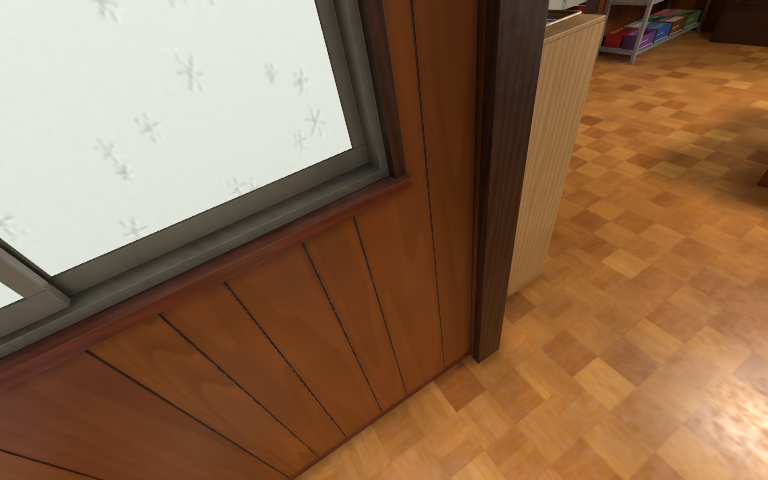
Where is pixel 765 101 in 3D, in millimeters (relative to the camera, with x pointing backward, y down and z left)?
(-2307, -987, -2720)

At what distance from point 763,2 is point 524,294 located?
3792 mm

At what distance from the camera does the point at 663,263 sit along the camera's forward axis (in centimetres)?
148.8

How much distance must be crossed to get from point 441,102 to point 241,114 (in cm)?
34.7

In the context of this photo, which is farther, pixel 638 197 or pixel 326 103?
pixel 638 197

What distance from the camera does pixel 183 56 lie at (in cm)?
42.6

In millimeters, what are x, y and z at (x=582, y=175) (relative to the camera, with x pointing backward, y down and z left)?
(-2049, -408, -1257)

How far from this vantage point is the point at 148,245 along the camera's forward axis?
52.1cm

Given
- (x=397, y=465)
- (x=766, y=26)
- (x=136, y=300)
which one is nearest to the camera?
(x=136, y=300)

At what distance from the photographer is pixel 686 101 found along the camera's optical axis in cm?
248.8

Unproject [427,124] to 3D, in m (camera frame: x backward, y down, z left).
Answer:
(-0.610, -0.218, -0.082)

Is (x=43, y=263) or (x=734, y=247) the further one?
(x=734, y=247)

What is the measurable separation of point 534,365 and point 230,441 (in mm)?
1066

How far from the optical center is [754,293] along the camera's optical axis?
1.315 m

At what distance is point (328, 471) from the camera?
1115 mm

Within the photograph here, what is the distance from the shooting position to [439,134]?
63.7 cm

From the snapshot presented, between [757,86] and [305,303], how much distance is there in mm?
3743

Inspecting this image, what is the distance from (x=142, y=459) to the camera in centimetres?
69.7

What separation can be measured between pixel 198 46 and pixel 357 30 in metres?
0.217

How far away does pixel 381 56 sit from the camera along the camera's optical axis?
0.488 m

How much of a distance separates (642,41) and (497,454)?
12.833ft

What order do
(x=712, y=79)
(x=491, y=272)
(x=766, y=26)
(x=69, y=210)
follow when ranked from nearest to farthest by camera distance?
(x=69, y=210) < (x=491, y=272) < (x=712, y=79) < (x=766, y=26)

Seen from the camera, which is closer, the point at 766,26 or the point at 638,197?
the point at 638,197
